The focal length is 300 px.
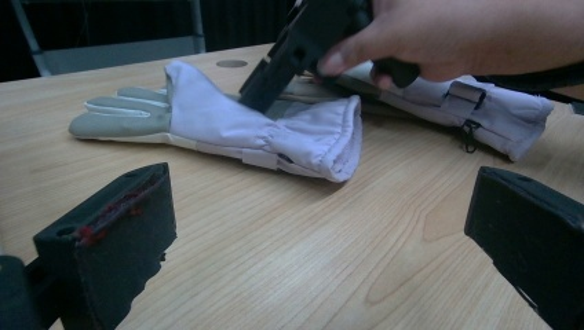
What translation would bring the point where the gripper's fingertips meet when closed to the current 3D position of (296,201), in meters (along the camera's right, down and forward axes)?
(-0.007, 0.018, 0.088)

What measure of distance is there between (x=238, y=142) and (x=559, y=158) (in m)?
0.282

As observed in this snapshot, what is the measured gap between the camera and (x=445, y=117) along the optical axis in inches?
11.11

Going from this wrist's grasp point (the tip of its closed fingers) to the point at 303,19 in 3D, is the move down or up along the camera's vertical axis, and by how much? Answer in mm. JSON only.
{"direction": "up", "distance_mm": 103}

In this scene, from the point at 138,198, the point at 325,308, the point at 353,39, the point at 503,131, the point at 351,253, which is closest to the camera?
the point at 138,198

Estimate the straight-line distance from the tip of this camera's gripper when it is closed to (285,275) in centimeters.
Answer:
6.4

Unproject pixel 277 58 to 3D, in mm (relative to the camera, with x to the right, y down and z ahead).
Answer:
(-9, -76, 212)

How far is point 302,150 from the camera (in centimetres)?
19.7

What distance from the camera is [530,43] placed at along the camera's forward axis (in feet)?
0.653

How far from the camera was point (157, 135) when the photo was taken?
238 millimetres

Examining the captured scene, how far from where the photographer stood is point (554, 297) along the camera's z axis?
6.5cm

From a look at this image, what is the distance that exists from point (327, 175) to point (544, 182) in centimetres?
18.0

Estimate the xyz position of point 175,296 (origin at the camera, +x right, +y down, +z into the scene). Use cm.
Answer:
(-5.4, 6.2, 13.9)

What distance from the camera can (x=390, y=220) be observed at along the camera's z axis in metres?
0.189

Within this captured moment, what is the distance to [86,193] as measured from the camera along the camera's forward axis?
0.650 feet

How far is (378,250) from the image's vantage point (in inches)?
6.61

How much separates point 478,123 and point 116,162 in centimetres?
30.5

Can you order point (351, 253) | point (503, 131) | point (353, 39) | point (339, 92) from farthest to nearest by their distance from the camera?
point (339, 92) > point (503, 131) > point (353, 39) > point (351, 253)

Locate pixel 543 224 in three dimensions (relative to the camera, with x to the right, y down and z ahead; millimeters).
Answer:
(57, 14, 67)

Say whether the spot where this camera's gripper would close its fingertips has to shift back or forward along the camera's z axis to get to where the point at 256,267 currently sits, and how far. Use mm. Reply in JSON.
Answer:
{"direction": "forward", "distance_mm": 42}

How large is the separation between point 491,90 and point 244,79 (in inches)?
11.48

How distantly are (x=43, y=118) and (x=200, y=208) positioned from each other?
0.716 ft

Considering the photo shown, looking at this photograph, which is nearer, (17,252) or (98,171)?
(17,252)

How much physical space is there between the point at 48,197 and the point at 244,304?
15.4 cm

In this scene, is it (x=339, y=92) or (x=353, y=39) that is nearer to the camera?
(x=353, y=39)

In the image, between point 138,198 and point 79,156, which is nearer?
point 138,198

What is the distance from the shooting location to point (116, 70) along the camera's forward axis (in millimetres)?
425
